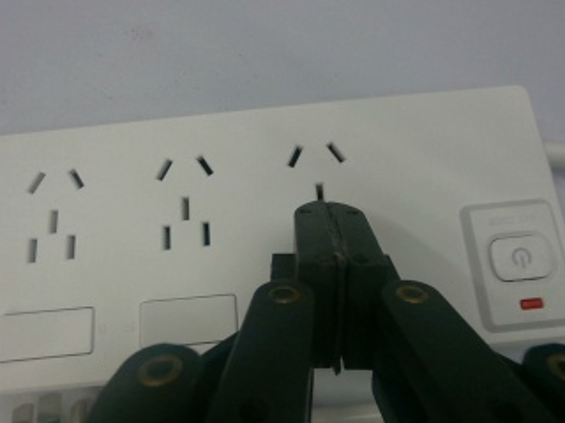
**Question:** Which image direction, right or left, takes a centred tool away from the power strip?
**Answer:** Right

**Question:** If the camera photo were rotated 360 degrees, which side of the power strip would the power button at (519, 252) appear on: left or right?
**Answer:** Right

